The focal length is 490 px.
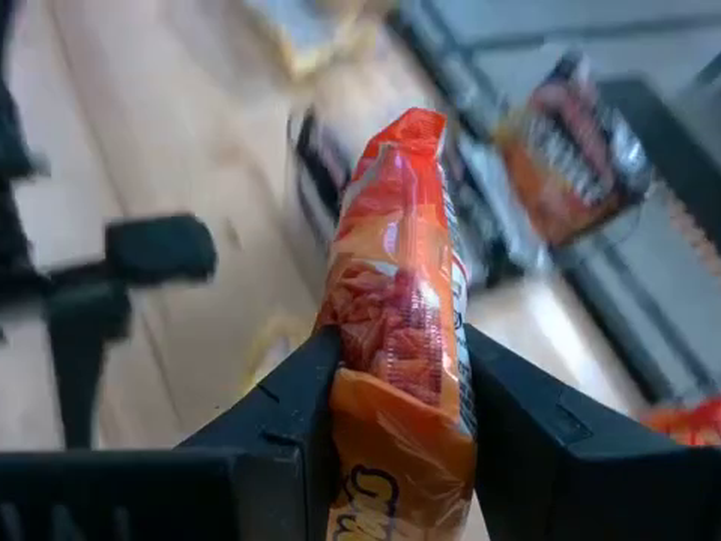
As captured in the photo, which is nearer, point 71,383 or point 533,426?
point 533,426

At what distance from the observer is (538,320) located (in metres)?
0.429

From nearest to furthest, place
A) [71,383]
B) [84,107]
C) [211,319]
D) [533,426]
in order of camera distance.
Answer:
[533,426], [71,383], [211,319], [84,107]

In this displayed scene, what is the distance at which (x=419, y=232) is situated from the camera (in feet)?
0.321

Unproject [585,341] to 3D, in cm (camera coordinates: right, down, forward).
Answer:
(19.8, 6.3, 43.2)

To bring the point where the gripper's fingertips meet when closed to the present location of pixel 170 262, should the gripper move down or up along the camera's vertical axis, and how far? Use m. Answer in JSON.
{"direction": "up", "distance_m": 0.021}

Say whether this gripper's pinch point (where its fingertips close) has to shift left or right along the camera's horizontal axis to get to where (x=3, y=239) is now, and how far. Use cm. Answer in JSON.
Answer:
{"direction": "left", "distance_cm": 13.5}

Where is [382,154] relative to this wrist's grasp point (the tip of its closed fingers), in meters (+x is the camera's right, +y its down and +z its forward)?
(-0.005, -0.045, 0.006)

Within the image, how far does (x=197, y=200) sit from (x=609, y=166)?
321mm

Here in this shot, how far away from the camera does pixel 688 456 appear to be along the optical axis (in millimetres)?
40

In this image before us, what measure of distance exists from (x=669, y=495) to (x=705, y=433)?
337 mm

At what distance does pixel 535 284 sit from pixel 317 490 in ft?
1.343

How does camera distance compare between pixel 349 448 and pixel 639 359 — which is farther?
pixel 639 359

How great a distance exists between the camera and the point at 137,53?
0.443 metres

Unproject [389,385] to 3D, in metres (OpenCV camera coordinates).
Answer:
(0.005, 0.018, 0.078)

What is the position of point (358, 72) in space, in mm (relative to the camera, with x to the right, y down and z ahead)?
(-2, -208, 513)

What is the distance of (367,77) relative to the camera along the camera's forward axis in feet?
1.682

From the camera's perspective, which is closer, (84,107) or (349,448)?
(349,448)

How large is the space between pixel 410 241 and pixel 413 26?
21.70 inches

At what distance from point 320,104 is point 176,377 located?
0.290 m

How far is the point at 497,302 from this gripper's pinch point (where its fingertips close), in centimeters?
33.6

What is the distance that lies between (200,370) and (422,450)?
28.8cm

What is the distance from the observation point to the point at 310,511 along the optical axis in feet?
0.220

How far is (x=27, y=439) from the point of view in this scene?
0.948ft

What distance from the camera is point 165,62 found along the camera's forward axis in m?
0.447

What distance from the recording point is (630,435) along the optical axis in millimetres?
61

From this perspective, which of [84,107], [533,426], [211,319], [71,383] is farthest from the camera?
[84,107]
